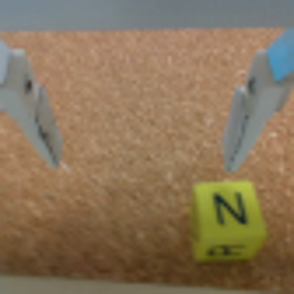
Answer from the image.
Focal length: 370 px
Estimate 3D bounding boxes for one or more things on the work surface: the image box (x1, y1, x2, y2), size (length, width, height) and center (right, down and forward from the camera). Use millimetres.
- yellow letter cube: [192, 182, 266, 262], [37, 36, 35], [45, 45, 218] mm

